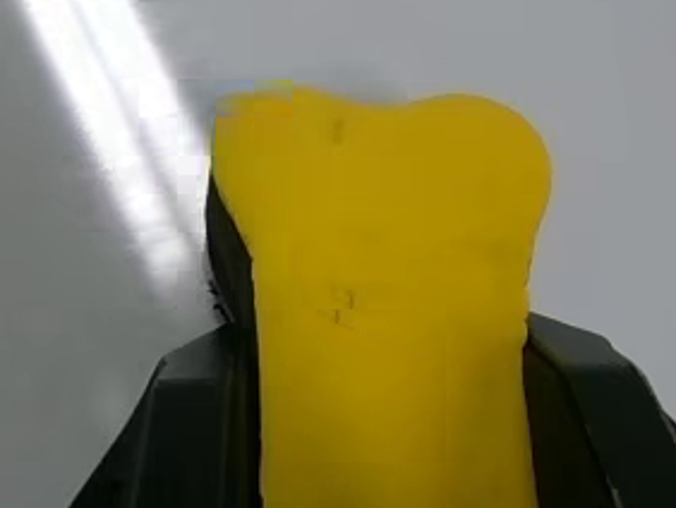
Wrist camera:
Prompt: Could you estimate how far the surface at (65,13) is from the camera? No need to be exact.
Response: 5 in

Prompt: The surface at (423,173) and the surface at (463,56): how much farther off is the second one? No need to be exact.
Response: 2 in

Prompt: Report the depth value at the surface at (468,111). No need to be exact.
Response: 4 in

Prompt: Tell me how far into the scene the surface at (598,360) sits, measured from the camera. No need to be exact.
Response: 3 in

